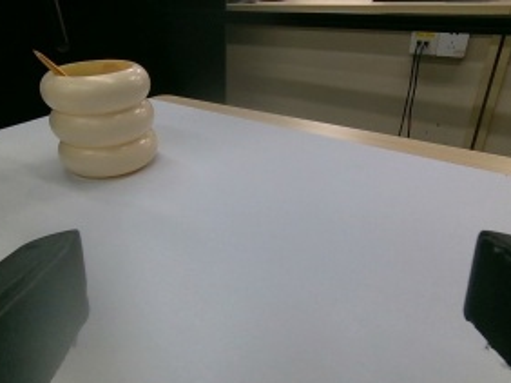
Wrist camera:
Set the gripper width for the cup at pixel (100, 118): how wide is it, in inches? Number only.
3.9
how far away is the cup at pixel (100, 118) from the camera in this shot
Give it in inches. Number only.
14.3
